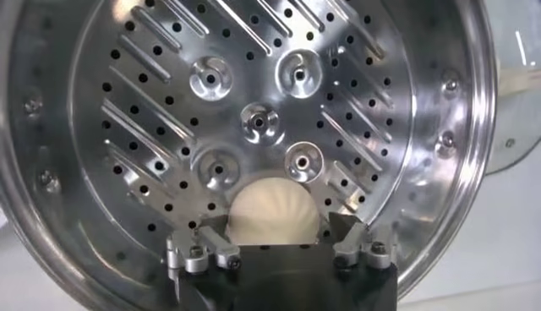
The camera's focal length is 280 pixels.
| viewer distance to the surface at (385, 90) | 9.6 in |
| camera distance the surface at (468, 175) minus the surface at (214, 274) | 2.2 in |
| the surface at (282, 121) distance from lens | 9.3 in |
